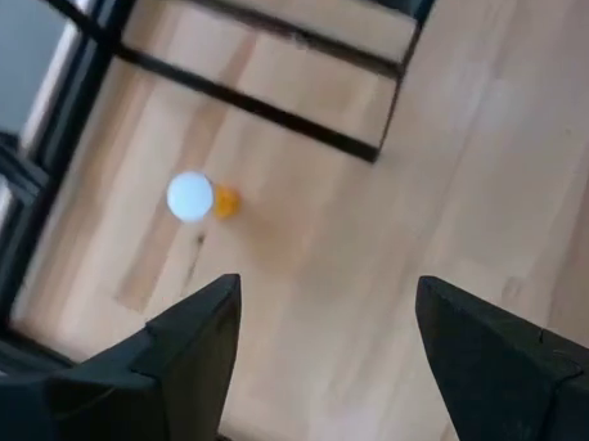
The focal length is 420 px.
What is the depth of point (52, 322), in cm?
30.5
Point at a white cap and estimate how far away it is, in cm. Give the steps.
Location: (190, 188)
Endpoints: (190, 171), (190, 221)
Size in the image = 221 - 171 = 50 px
True size ≈ 2.7 cm
Depth = focal length × true size / size in the image = 420 × 2.7 / 50 = 22.7 cm
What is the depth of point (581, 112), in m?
0.26
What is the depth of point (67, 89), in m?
0.29
